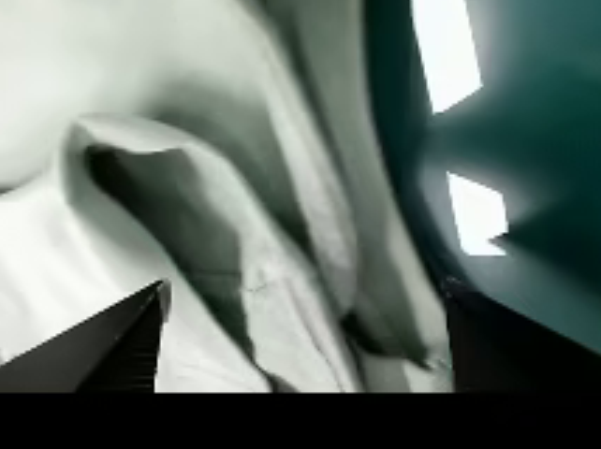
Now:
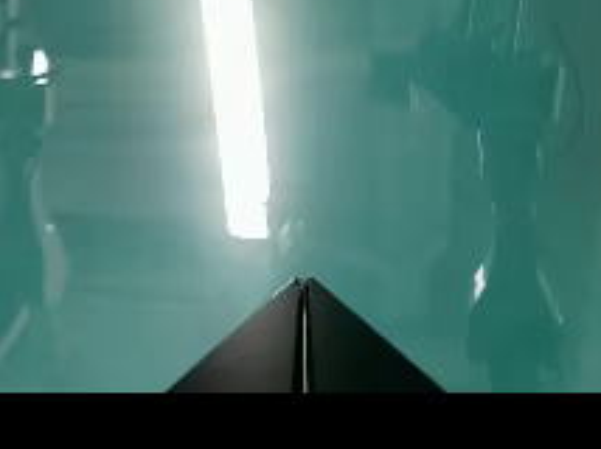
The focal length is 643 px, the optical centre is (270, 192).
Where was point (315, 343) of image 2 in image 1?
on the gripper
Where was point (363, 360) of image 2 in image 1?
on the gripper
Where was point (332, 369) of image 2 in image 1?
on the gripper
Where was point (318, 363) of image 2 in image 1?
on the gripper
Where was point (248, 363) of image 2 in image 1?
on the gripper
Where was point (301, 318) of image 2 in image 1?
on the gripper
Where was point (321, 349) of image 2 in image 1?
on the gripper
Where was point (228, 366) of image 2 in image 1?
on the gripper
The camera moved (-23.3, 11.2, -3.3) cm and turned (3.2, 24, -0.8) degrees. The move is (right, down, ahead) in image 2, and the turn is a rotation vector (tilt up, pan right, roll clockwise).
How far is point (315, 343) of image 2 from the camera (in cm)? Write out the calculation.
In image 1: it moves with the camera, so can't triangulate
Depth: about 15.5 cm
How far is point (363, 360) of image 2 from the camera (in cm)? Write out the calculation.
In image 1: it moves with the camera, so can't triangulate
Depth: about 13.9 cm
